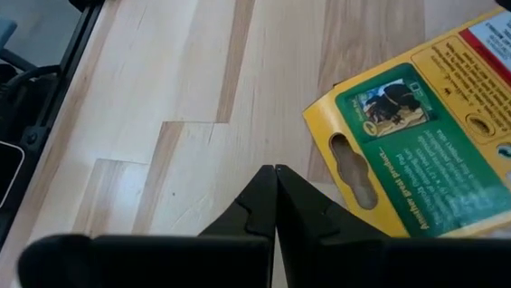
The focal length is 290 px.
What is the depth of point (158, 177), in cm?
15.7
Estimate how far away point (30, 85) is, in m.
0.210
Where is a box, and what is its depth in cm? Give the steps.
Position in the image: (431, 116)
Endpoints: (413, 49), (496, 227)
Apparent span = √((496 − 413)² + (227 − 49)²) = 196 px
Real span ≈ 7.0 cm
Distance = focal length × real span ÷ apparent span = 290 × 7.0 ÷ 196 = 10.4 cm
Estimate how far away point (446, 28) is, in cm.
12.8
